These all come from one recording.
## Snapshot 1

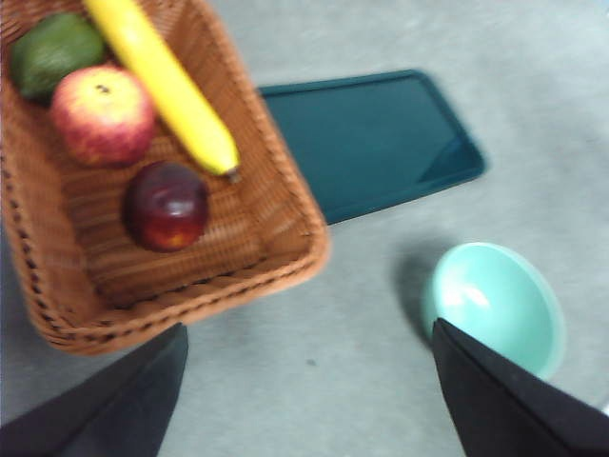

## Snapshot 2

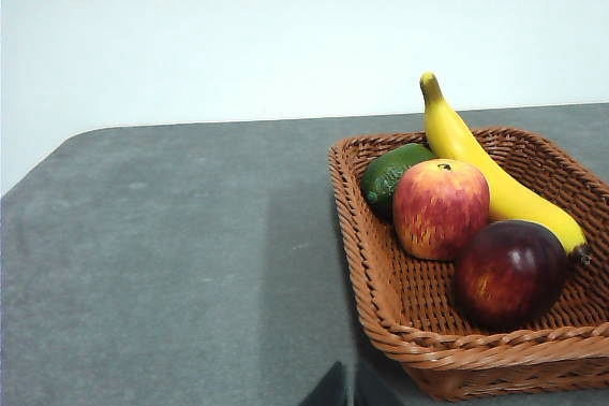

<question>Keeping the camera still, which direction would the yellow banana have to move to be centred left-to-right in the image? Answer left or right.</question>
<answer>left</answer>
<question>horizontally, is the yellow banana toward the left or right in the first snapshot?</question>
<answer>left</answer>
